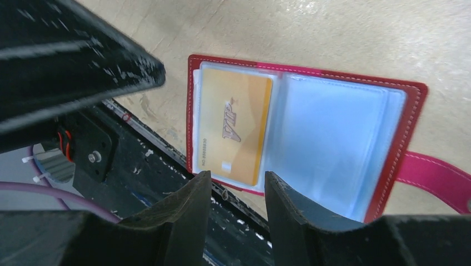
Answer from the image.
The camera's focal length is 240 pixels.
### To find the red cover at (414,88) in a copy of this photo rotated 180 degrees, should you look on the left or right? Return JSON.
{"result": "left"}

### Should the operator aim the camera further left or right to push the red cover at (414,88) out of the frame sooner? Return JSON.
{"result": "left"}

